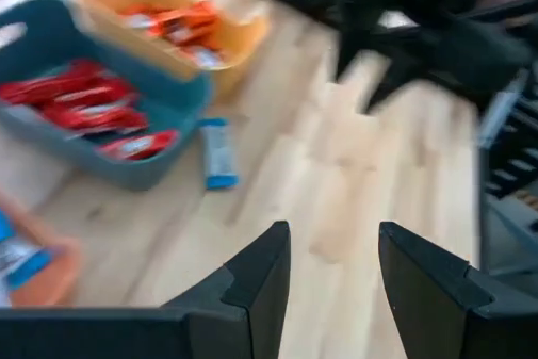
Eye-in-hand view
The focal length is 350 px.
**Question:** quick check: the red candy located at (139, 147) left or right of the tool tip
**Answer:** left

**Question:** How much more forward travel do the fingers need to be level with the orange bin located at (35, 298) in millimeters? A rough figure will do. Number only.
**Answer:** 133

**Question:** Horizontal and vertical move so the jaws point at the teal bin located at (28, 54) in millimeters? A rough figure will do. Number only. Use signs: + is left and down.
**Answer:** (302, -53)

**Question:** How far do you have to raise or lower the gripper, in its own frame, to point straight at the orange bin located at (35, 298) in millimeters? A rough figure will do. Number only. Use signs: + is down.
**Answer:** 137

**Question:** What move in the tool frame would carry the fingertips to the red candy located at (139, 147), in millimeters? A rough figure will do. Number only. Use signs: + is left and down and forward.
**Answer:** (184, 39, 250)

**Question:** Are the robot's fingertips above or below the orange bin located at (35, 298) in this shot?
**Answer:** above

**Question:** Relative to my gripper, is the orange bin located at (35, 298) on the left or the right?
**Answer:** left

